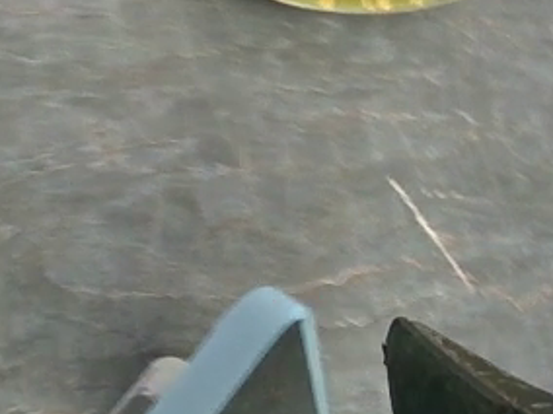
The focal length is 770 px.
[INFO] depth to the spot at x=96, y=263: 0.332m.
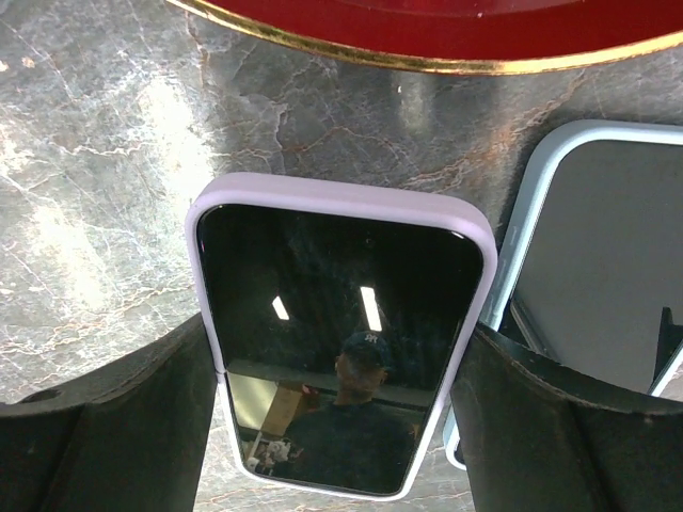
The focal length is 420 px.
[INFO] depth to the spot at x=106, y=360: 0.162m.
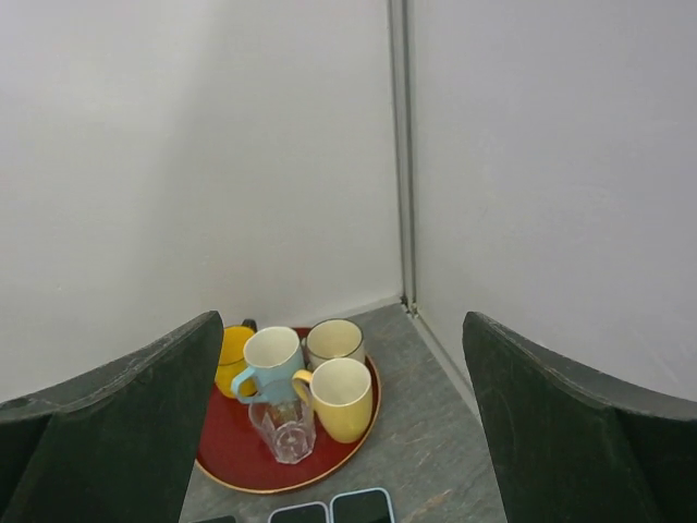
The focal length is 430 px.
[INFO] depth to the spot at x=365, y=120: 0.680m.
